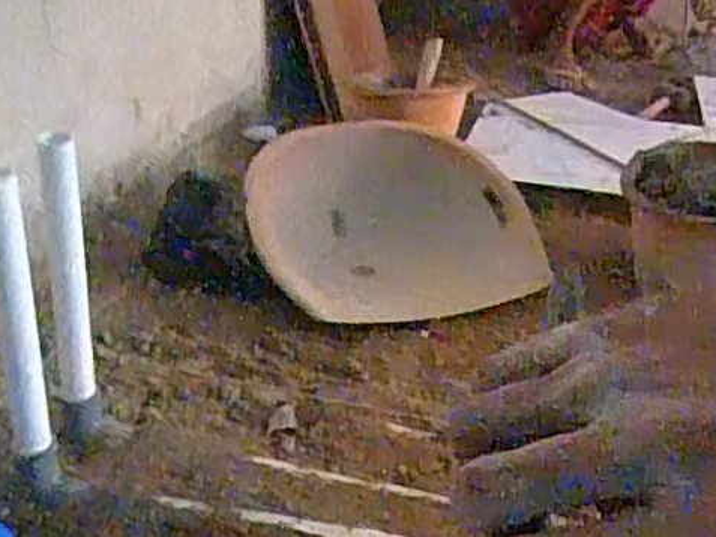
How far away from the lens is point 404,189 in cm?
147.1

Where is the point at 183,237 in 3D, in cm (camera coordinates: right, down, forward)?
(-26.5, -4.7, 134.8)

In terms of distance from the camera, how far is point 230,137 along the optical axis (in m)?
1.748

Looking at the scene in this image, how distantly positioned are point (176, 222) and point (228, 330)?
28.0cm

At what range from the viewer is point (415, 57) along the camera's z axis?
124.5 cm

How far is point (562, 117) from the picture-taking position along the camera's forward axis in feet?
6.119

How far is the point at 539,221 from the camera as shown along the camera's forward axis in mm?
1505

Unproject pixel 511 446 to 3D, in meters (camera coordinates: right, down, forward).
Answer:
(0.174, 0.202, 0.997)

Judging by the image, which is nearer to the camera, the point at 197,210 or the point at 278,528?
the point at 278,528

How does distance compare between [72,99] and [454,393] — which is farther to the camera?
[72,99]

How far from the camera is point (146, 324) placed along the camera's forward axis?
1.167 m

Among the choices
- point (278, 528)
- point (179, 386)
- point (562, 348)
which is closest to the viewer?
point (278, 528)

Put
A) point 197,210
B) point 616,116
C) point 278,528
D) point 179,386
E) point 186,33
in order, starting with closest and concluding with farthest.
point 278,528 → point 179,386 → point 197,210 → point 186,33 → point 616,116

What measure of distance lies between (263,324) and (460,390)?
30.0cm

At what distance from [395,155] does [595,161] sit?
0.579 metres

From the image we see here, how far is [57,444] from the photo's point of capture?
2.767ft

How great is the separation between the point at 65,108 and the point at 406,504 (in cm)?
74.7

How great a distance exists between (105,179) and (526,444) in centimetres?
72.3

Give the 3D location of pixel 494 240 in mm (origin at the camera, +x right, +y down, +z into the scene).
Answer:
(232, -47, 1492)

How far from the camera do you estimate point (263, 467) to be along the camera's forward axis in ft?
2.949

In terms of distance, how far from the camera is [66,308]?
0.862 metres

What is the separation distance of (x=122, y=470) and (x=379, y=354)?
1.279 ft

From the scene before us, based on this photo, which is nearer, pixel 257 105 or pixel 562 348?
pixel 562 348
